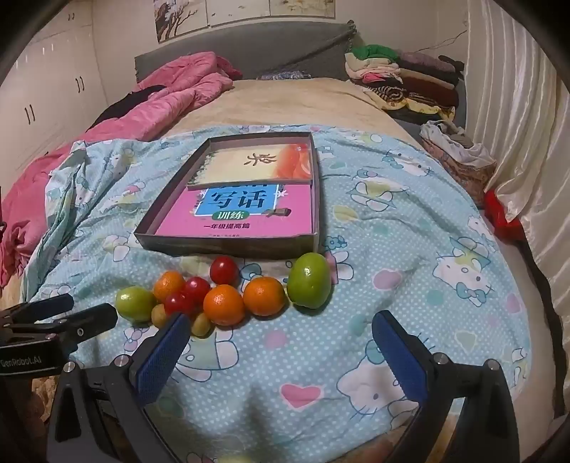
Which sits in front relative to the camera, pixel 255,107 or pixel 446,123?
pixel 255,107
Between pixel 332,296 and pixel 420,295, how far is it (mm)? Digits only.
100
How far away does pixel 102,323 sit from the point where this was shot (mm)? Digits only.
105
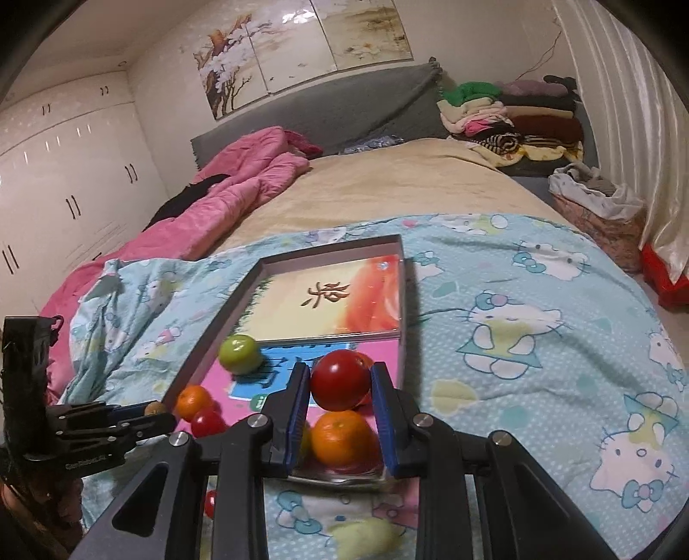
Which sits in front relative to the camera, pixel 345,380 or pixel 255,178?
pixel 345,380
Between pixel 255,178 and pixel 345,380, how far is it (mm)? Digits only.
1077
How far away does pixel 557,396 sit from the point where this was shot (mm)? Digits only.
139
